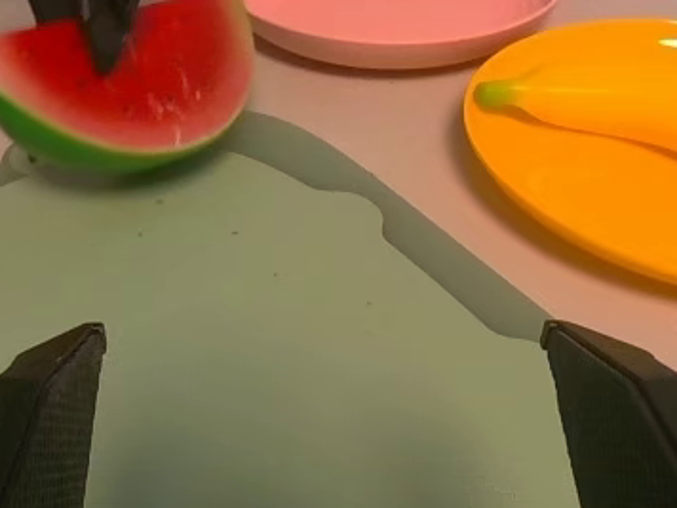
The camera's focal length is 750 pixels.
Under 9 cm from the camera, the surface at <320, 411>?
No
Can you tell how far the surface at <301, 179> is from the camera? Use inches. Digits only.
11.2
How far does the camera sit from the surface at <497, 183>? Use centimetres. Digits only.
28.7
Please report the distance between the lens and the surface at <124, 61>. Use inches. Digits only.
10.7
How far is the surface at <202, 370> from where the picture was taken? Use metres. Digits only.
0.213
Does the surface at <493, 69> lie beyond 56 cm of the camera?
No
